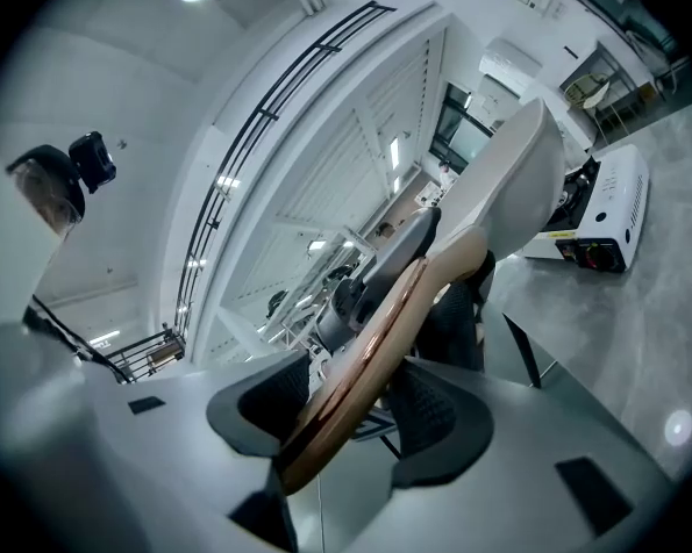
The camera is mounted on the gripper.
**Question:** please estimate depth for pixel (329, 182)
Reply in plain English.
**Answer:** The camera sees pixel (329, 182) at a depth of 271.2 cm.

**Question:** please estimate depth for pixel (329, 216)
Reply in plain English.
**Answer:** The camera sees pixel (329, 216) at a depth of 374.3 cm.

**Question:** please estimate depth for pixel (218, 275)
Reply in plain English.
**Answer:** The camera sees pixel (218, 275) at a depth of 208.7 cm.

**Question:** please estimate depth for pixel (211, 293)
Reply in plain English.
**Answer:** The camera sees pixel (211, 293) at a depth of 221.2 cm.

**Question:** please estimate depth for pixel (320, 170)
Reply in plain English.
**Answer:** The camera sees pixel (320, 170) at a depth of 226.8 cm.

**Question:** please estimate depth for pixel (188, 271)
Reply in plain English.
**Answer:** The camera sees pixel (188, 271) at a depth of 263.3 cm.

